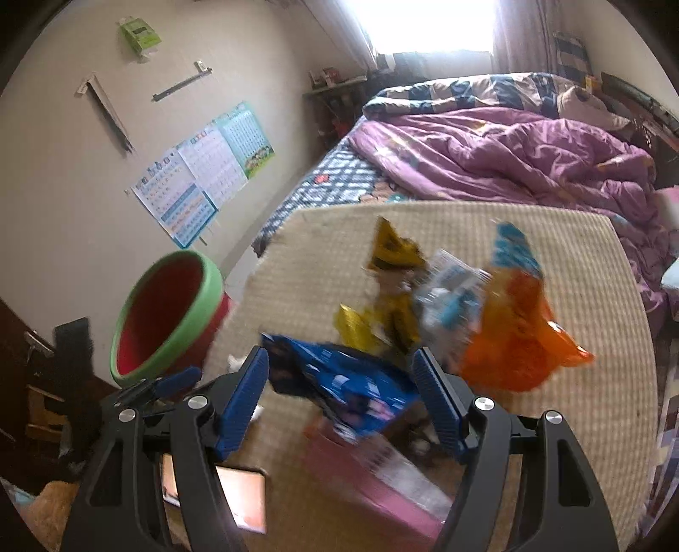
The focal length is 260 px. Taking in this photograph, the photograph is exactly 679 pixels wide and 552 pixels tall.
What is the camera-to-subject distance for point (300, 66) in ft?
6.50

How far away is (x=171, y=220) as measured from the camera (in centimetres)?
131.4

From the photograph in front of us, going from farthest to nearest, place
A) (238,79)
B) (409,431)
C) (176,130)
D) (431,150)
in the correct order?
(238,79) > (176,130) > (431,150) > (409,431)

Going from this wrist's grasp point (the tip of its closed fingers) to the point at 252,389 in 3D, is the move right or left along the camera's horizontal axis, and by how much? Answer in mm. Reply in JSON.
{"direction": "left", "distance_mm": 35}

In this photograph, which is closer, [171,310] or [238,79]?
[171,310]

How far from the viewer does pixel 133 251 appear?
1.12m

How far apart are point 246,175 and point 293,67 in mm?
1374

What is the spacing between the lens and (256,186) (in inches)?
74.70

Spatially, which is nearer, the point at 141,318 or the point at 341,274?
the point at 341,274

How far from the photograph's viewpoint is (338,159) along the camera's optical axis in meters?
1.28

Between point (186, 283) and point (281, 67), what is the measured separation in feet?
8.22

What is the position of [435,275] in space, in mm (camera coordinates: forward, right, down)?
(219, 84, -10)

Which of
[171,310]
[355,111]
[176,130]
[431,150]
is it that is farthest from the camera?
[355,111]

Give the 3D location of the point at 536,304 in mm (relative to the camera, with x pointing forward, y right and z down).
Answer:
(145, 138, 12)

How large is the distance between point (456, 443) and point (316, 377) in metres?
0.10

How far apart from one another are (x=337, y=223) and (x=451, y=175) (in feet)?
2.31

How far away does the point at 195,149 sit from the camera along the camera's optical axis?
1.34 meters

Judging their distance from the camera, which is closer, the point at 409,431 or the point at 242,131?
the point at 409,431

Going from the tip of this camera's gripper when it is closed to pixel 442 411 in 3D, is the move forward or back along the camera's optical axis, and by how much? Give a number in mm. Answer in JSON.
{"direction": "back", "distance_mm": 52}

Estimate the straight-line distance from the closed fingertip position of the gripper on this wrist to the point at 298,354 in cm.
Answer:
4.9

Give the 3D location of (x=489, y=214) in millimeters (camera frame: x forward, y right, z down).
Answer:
(299, 200, -97)

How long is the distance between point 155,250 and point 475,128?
1.90 meters

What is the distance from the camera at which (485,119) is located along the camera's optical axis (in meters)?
1.03

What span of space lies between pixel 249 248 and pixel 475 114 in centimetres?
180.0

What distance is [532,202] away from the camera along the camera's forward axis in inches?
26.34

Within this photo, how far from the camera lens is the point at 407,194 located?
938 mm

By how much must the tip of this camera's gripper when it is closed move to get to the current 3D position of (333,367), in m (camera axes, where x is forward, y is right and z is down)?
(0.033, -0.005, 0.015)
